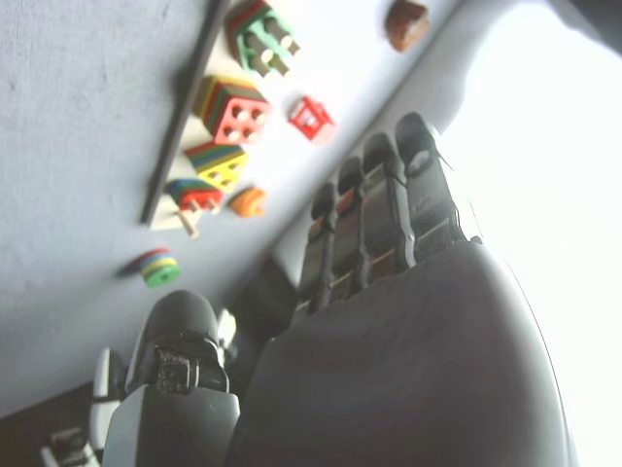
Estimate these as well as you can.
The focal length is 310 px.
distance camera to point x=574, y=33 = 16 in.
Euclidean distance point x=575, y=18 to point x=574, y=33 = 1 in.
point x=575, y=18 range from camera = 16 in.
measured depth of point x=470, y=171 = 20 in.
